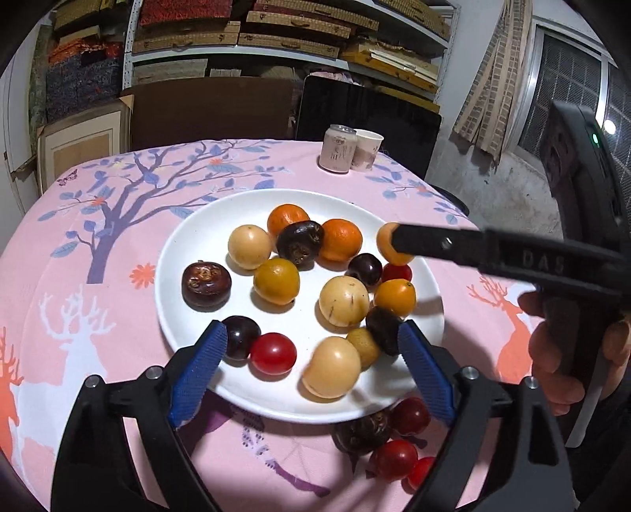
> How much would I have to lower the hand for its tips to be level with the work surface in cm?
6.1 centimetres.
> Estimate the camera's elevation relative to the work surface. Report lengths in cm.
17.3 centimetres.
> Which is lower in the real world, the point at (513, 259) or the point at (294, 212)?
The point at (294, 212).
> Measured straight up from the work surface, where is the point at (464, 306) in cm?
0.0 centimetres.
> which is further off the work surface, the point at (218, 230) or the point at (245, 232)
The point at (245, 232).
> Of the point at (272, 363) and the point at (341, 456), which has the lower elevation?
The point at (341, 456).
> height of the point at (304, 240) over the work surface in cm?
4.1 centimetres.
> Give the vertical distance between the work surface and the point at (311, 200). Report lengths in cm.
2.6 centimetres.
